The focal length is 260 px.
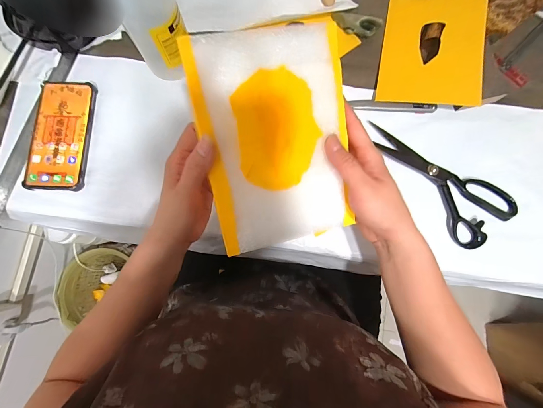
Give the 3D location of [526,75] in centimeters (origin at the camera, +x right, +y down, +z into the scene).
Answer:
(41.2, -20.7, 42.1)

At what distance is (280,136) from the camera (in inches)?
9.73

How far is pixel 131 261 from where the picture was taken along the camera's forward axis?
0.901ft

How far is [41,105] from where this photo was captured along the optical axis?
39.1cm

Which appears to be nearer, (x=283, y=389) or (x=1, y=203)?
(x=283, y=389)

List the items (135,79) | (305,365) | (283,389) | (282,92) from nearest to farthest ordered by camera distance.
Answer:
(283,389) < (305,365) < (282,92) < (135,79)

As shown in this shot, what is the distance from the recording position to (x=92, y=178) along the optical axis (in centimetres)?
39.1

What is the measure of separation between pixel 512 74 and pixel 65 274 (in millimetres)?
1182

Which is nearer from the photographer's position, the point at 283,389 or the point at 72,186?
the point at 283,389

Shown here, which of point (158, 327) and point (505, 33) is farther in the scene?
point (505, 33)

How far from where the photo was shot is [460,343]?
10.94 inches

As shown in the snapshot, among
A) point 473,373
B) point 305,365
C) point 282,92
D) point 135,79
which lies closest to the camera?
point 305,365

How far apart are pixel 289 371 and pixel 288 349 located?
21 mm

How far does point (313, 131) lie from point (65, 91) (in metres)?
0.389

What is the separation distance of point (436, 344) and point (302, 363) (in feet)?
0.549

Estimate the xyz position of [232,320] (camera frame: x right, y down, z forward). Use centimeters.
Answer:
(-3.7, 10.9, 24.6)

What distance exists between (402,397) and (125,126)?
469mm

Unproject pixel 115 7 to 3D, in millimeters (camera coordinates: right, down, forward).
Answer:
(-186, -234, 311)

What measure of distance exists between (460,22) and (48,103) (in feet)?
2.094

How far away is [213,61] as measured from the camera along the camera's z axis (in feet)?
0.710

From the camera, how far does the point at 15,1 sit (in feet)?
1.212

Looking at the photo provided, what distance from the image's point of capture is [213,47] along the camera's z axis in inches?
8.44

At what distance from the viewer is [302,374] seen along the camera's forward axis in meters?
0.198
